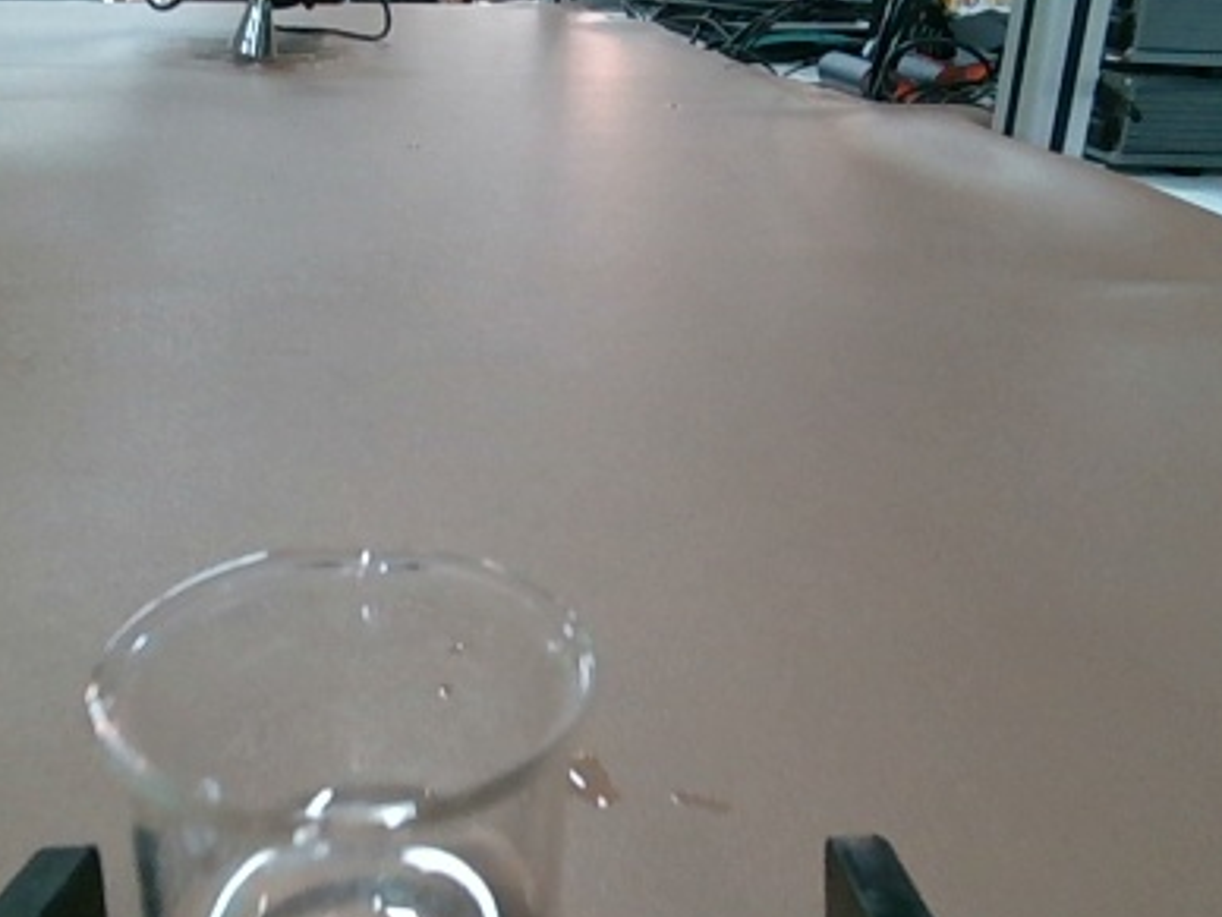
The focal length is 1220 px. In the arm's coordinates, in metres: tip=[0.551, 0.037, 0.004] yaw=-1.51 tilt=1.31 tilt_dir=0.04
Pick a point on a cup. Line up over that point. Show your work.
Cup: pixel (338, 729)
Spot straight below the gripper: (470, 906)
Offset right in the picture ≈ -0.024 m
Offset up in the picture ≈ 0.043 m
Picture right, in the arm's axes = (cos(yaw), sin(yaw)) = (cos(-1.51), sin(-1.51)) = (0.061, -0.998)
Picture up, in the arm's axes = (-sin(yaw), cos(yaw)) = (0.998, 0.061)
Move = offset right · picture right + offset up · picture up = -0.024 · (0.061, -0.998) + 0.043 · (0.998, 0.061) = (0.041, 0.027) m
New position = tip + move = (0.551, 0.037) + (0.041, 0.027) = (0.592, 0.064) m
Length of the move = √(0.041² + 0.027²) = 0.049 m
Lined up to begin with (within 0.02 m)? 0.049 ≥ 0.02, so no
